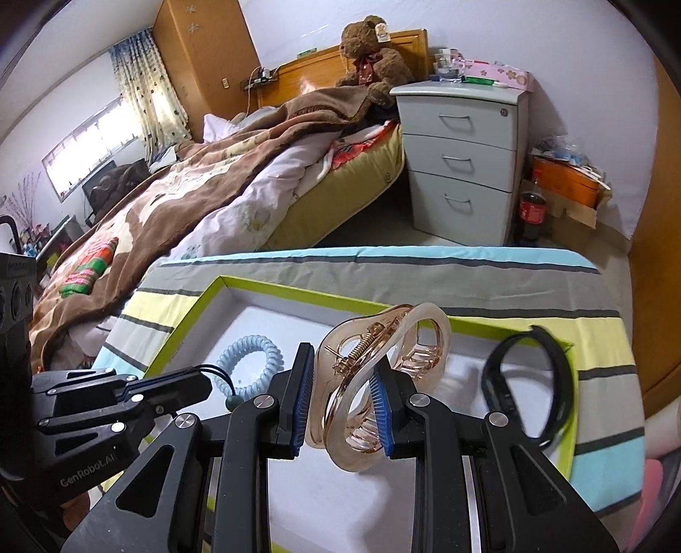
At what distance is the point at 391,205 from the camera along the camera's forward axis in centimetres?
115.7

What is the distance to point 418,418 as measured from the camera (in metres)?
0.071

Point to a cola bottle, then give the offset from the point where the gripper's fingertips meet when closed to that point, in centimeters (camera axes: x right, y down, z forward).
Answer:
[532, 213], offset (65.8, -28.3, 55.8)

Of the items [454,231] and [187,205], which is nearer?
[187,205]

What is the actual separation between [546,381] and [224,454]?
178 mm

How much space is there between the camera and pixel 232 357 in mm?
188

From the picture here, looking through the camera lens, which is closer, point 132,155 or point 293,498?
point 293,498

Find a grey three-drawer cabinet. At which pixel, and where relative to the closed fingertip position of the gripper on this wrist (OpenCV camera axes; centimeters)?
(464, 162), offset (38.9, -42.0, 55.2)

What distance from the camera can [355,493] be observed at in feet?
0.365

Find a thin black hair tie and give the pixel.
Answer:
[224,374]

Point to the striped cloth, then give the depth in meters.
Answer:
(468, 264), 0.203 meters

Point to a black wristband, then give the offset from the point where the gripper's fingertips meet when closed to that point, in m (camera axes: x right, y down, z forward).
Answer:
(528, 383), offset (0.119, 0.025, -0.003)

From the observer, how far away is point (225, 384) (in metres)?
0.170

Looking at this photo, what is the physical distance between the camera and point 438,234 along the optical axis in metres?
0.969

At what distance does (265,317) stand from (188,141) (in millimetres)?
2508

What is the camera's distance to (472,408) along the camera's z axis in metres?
0.128

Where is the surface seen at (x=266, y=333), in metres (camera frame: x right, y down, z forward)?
(-0.058, 0.038, 0.204)

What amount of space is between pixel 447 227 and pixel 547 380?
884mm

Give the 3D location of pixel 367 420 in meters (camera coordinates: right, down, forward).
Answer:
(0.013, 0.064, 0.112)

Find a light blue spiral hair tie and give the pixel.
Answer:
(251, 349)

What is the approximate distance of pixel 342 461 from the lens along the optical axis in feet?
0.323

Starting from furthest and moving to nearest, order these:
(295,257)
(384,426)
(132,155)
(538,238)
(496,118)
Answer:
(132,155), (538,238), (496,118), (295,257), (384,426)

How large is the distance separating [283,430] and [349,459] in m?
0.052
